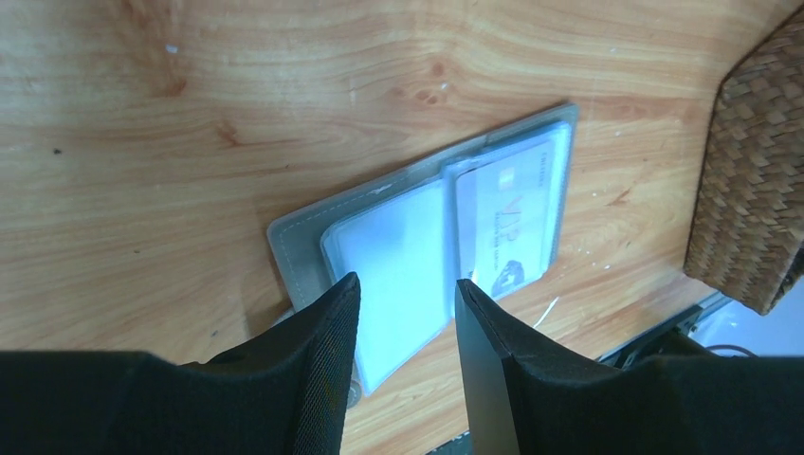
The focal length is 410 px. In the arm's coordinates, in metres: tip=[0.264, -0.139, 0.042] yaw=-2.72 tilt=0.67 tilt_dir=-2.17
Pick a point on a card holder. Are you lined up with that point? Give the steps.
Card holder: at (389, 231)
Where the gripper would land, going straight down: (369, 245)
Gap right in the picture ≈ 0.009 m
Gap up in the picture ≈ 0.004 m
Picture right, in the arm's axes = (cos(yaw), sin(yaw)) = (cos(-2.72), sin(-2.72)) = (-0.912, -0.409)
Picture up, in the arm's axes = (-sin(yaw), cos(yaw)) = (0.409, -0.912)
Move = gap right · picture right + gap up · picture up = 0.009 · (-0.912, -0.409) + 0.004 · (0.409, -0.912) = (-0.007, -0.007) m
Target = tip + move = (0.264, -0.139) + (-0.007, -0.007) = (0.257, -0.146) m
Length of the move = √((-0.007)² + (-0.007)²) = 0.010 m
Lined up (within 0.02 m)? 0.010 < 0.02, so yes
